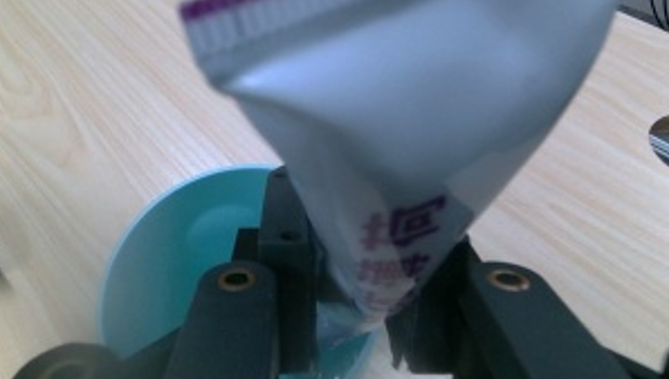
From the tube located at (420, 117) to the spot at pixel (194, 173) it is 26.2 centimetres.
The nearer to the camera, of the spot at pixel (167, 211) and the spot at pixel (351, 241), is the spot at pixel (351, 241).
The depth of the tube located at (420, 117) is 4.7 centimetres.
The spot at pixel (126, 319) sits 15.2 centimetres from the camera.
